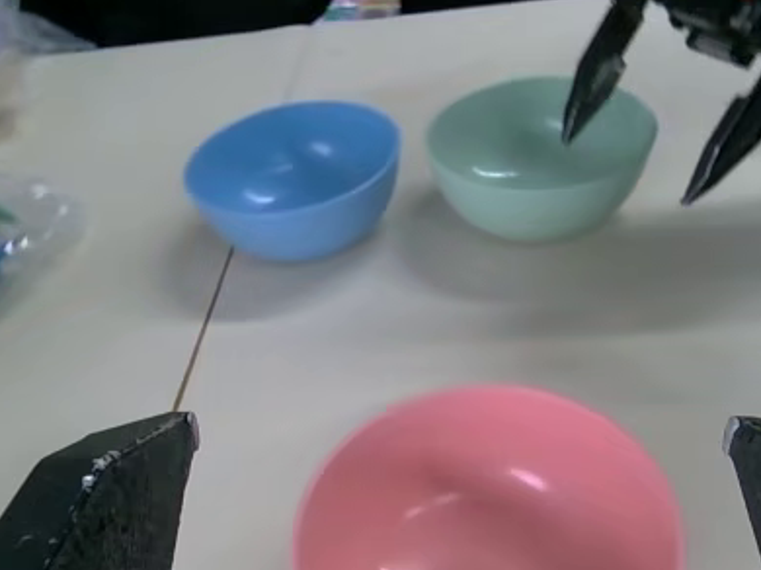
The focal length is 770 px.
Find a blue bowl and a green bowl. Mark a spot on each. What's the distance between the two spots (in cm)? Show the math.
Blue bowl: pixel (293, 184), depth ≈ 46.1 cm
Green bowl: pixel (471, 145), depth ≈ 45.2 cm
Offset across the image ≈ 10.7 cm
Depth offset = 46.1 - 45.2 = 0.9 cm
Distance = sqrt(offset across the image^2 + depth offset^2) = sqrt(10.7^2 + 0.9^2) = 10.7 cm
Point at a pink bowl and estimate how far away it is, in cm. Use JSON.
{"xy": [488, 537], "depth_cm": 28.7}
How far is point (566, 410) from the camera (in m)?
0.27
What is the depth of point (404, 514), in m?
0.29
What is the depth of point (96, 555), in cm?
7.0
